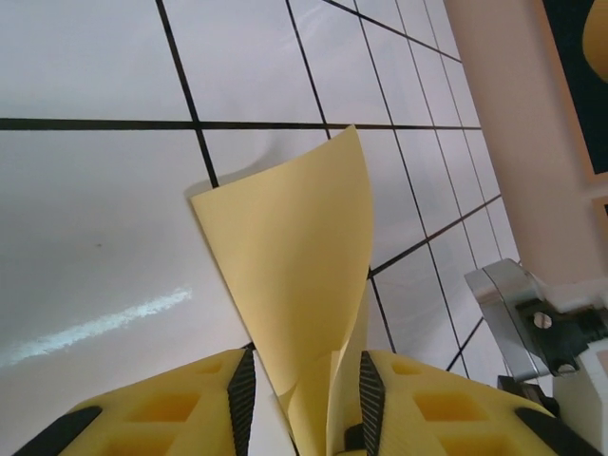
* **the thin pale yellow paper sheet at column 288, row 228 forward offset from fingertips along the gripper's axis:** 10 centimeters
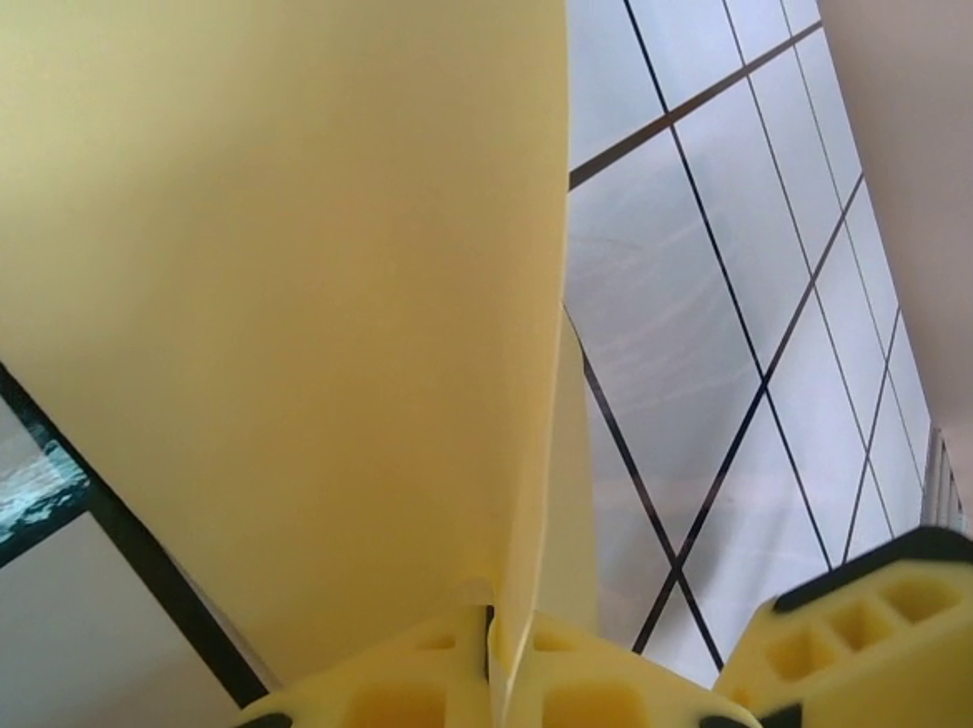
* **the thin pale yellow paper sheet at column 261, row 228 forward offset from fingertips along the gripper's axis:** 3 centimeters
